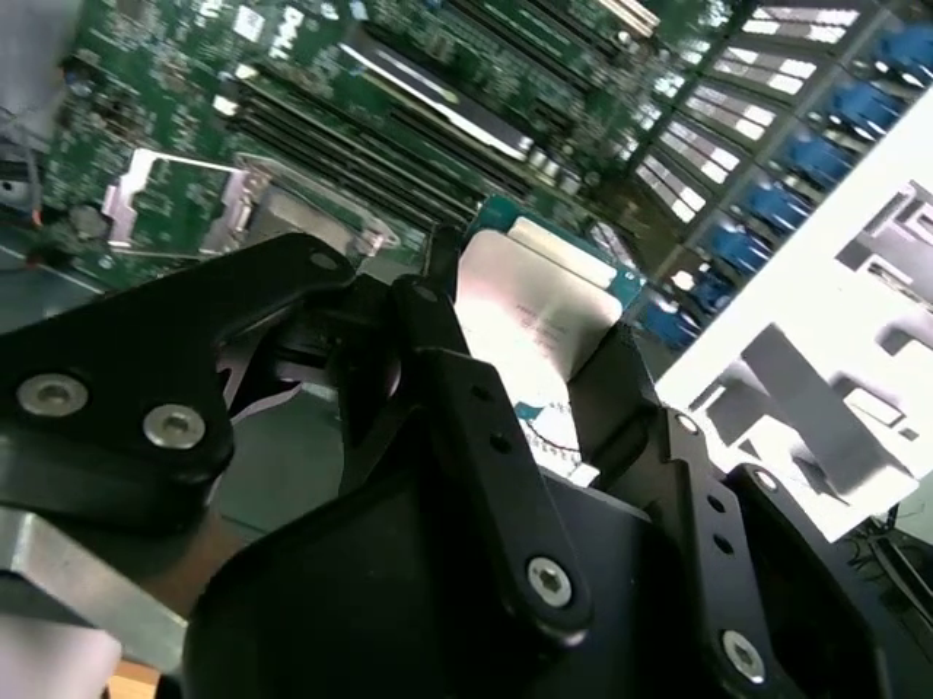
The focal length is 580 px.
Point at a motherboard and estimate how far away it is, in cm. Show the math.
Position in the image: (225, 124)
Endpoints: (54, 144), (630, 144)
Size in the image = 630 - 54 = 576 px
Physical size ~ 32.1 cm
Depth = focal length * physical size / size in the image = 580 * 32.1 / 576 = 32.3 cm
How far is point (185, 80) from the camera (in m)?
0.30
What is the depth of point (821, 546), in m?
0.10
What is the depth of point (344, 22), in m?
0.29
